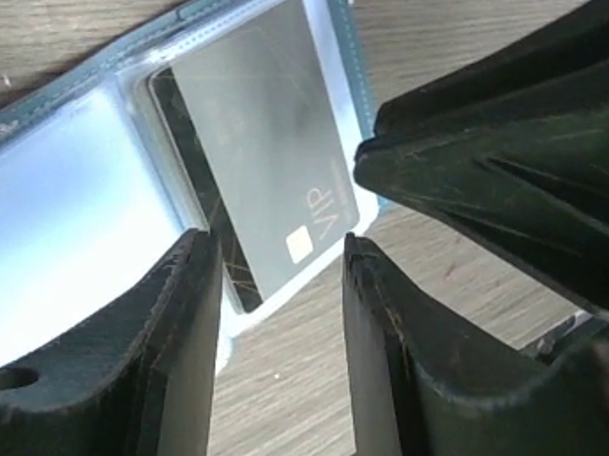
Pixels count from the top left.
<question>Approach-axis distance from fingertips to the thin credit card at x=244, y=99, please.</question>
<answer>5.9 cm.</answer>
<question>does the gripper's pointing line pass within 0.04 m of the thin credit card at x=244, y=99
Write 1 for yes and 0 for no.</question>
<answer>1</answer>
